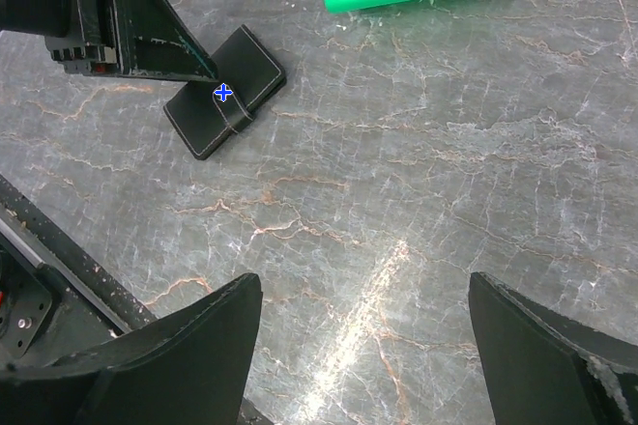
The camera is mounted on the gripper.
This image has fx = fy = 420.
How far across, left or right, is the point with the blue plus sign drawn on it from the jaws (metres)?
0.120 left
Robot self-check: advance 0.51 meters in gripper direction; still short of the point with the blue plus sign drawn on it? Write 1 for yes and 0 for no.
0
